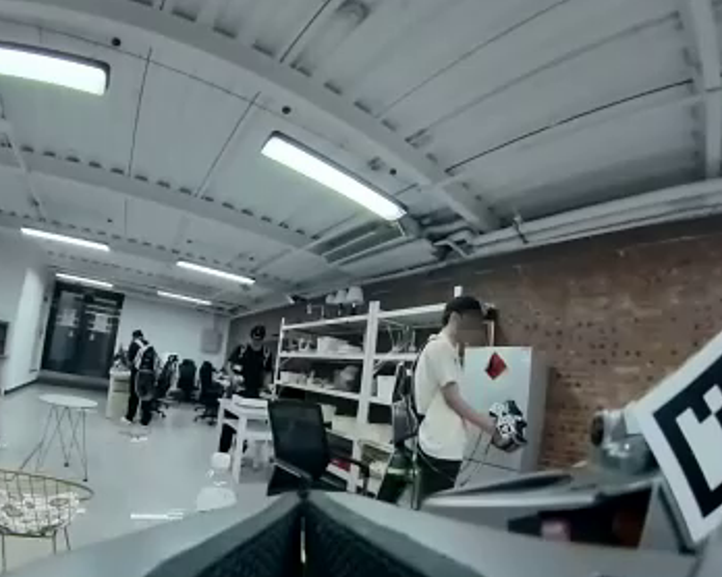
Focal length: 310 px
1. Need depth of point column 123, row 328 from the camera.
4.159 m
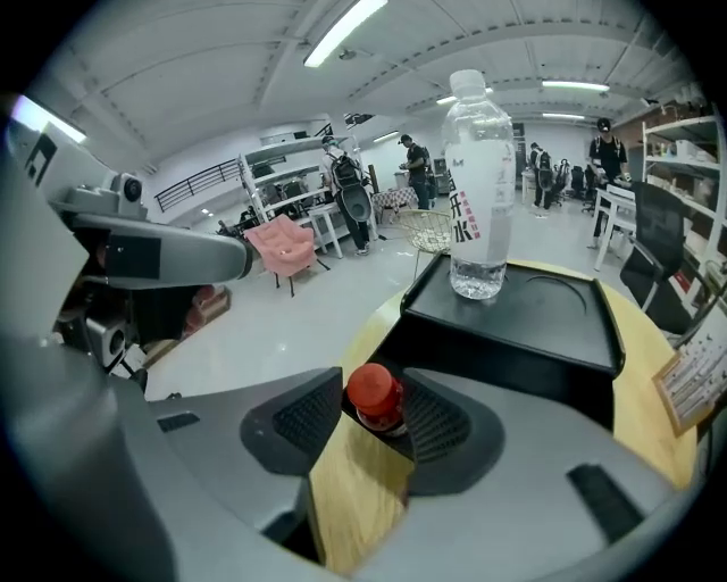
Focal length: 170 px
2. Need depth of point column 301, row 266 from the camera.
1.968 m
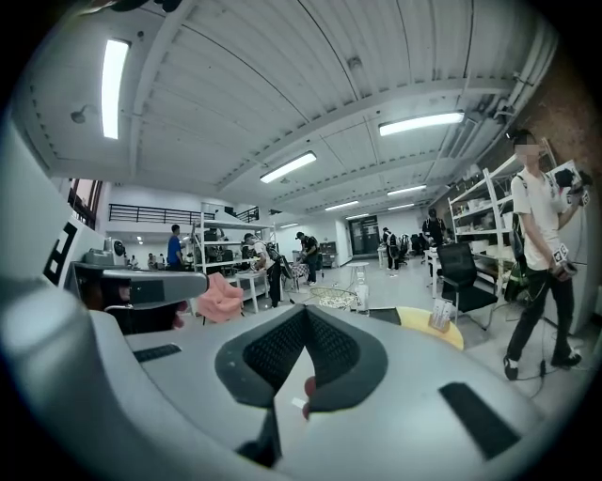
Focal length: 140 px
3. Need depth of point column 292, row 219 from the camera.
5.919 m
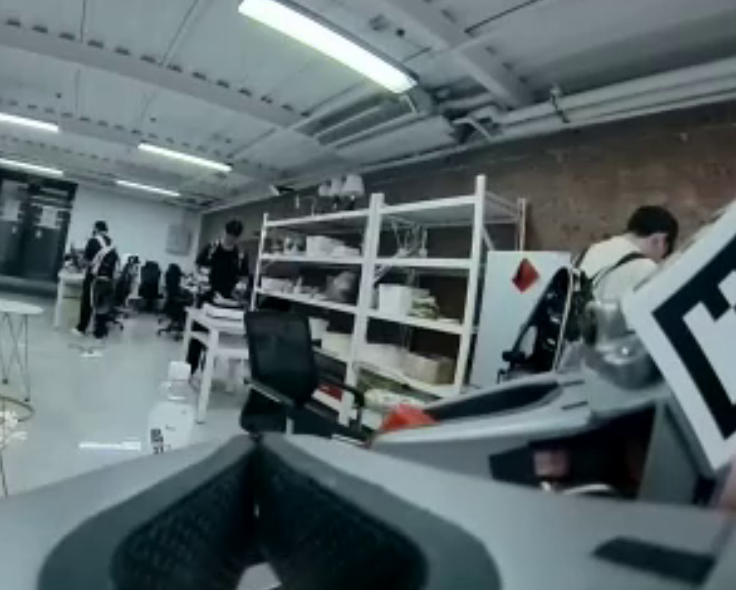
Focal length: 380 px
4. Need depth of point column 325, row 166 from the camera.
4.554 m
